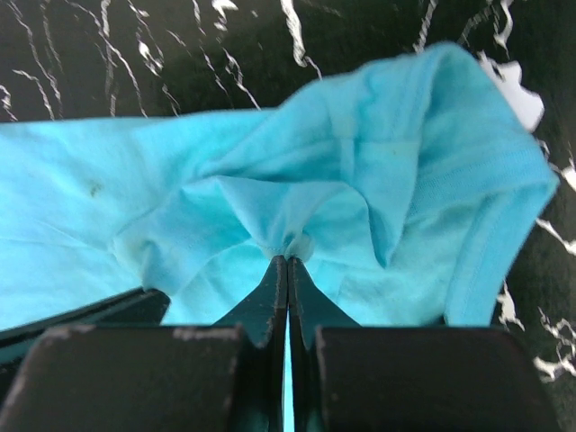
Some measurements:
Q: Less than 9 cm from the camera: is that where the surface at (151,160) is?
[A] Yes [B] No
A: B
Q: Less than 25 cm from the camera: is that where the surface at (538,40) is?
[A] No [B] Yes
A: B
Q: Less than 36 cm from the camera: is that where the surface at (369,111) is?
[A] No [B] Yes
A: B
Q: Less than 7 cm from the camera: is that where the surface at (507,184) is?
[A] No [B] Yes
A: A
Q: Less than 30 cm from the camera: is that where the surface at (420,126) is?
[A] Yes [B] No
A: A
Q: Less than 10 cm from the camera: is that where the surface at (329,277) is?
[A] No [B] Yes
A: A
